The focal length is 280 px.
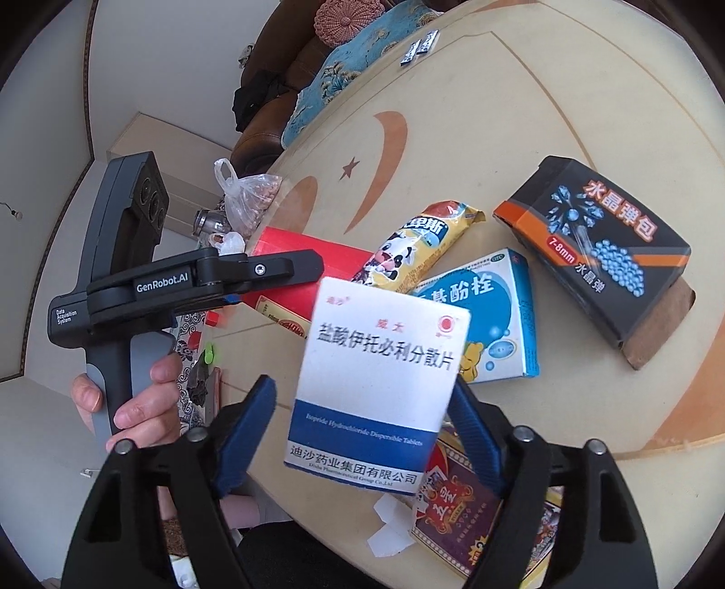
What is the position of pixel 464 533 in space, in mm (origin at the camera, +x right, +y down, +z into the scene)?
(47, 101, 86)

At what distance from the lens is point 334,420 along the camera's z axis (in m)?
0.10

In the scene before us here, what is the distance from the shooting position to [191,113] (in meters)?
1.76

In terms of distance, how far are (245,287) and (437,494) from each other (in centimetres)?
13.8

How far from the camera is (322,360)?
10.1cm

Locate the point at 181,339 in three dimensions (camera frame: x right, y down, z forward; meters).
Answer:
(-1.134, 0.209, 1.518)

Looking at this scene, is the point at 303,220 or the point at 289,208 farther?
the point at 289,208

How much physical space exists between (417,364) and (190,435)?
0.264ft

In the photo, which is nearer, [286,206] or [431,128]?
[431,128]

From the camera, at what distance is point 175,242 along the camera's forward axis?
2.97m

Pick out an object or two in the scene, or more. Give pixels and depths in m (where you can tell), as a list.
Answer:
- black box (597, 244)
- yellow snack wrapper (421, 244): 0.147 m
- blue box (490, 312): 0.115 m
- dark red packet (466, 507): 0.091 m

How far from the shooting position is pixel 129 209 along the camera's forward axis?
10.7 cm

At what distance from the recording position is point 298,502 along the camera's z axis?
21.4 centimetres

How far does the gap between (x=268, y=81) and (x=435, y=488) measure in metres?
1.91

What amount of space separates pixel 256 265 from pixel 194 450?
0.09 metres

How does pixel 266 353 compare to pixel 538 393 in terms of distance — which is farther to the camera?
pixel 266 353

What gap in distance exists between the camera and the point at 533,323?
10.8 centimetres

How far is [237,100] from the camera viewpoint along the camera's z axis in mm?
1319
